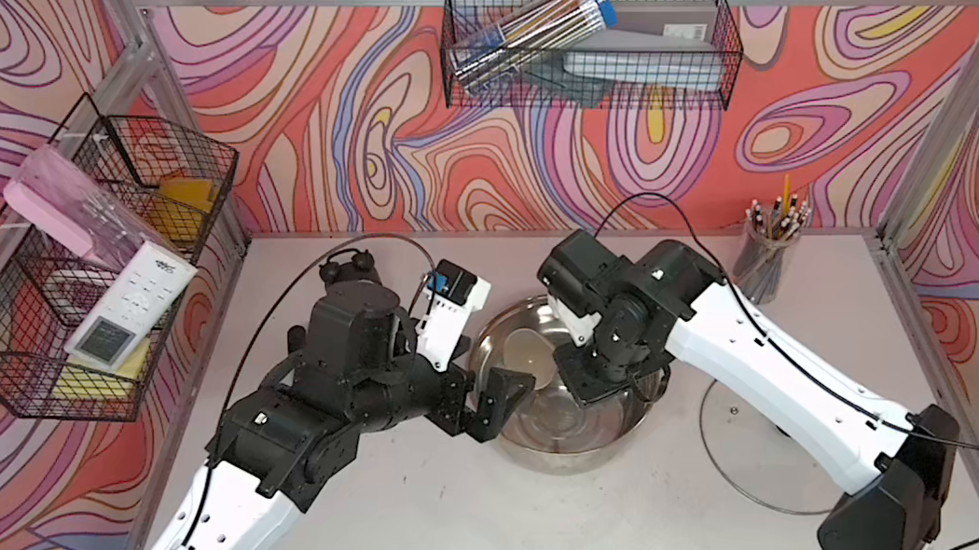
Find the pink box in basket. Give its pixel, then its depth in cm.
(70, 202), 73.2 cm
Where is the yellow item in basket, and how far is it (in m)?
(182, 205), 0.789 m
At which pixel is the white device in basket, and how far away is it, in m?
(125, 320), 0.702 m
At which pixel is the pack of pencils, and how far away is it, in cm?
(557, 21), 79.8 cm
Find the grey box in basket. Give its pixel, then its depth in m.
(652, 44), 0.894 m
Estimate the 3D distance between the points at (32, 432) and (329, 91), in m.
0.60
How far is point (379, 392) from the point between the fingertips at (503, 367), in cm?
16.8
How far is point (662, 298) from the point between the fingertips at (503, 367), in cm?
21.8
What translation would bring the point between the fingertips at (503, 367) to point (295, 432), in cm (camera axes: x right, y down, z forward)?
-13.5, 2.2, -22.2
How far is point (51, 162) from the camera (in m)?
0.72
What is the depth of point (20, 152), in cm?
73.3
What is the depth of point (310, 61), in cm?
100.8
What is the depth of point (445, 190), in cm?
119.2
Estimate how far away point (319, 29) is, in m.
0.97
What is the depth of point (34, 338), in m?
0.71
